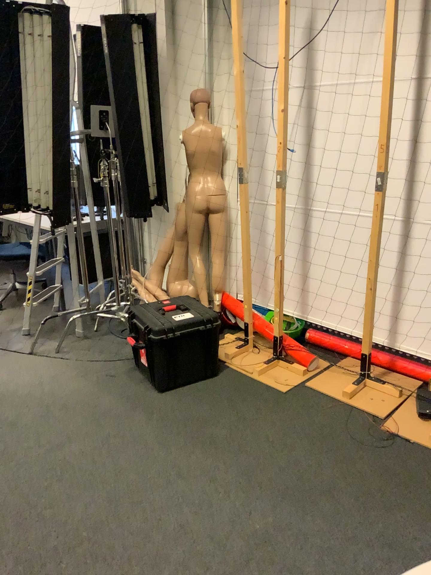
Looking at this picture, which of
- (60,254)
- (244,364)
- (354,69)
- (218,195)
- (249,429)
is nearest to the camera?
(249,429)

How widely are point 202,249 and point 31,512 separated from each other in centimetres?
210

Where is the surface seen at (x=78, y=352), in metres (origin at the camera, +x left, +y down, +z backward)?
(0.96, 0.50, -3.36)

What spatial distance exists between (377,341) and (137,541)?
1903 mm

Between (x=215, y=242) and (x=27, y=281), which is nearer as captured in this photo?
(x=27, y=281)

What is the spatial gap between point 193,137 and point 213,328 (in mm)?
1349

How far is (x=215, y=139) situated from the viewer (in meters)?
3.27

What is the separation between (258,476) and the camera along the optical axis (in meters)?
2.15

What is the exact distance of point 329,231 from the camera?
310cm

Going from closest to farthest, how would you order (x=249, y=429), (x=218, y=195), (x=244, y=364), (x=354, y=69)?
(x=249, y=429)
(x=354, y=69)
(x=244, y=364)
(x=218, y=195)

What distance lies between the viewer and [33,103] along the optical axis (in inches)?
121

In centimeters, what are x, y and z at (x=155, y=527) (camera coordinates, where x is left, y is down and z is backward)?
(24, 97, -188)

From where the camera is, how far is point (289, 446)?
7.68 ft

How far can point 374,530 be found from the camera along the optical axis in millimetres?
1854

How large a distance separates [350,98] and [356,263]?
0.98 meters

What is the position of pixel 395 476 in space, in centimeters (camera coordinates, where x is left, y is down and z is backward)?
(-81, 88, -214)

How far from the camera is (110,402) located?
9.02 feet

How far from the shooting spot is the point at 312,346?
3.24 m

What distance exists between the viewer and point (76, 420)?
258cm

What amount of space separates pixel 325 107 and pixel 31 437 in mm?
2524

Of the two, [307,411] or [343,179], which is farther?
[343,179]

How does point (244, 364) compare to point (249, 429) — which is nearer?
point (249, 429)

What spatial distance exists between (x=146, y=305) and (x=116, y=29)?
1.76 meters
